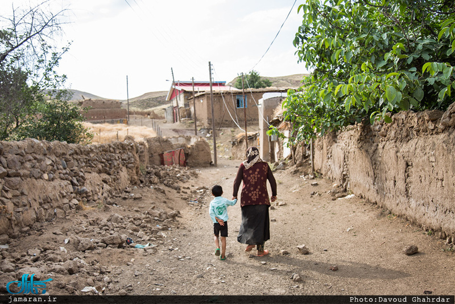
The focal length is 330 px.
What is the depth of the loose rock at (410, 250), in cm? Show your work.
Endpoints: (403, 252), (417, 247)
Actual size ≈ 19.1 cm
Size in pixels = sqrt((417 - 403)^2 + (252 - 247)^2) = 15 px
Distance = focal length * actual size / size in pixels = 330 * 19.1 / 15 = 420.2 cm
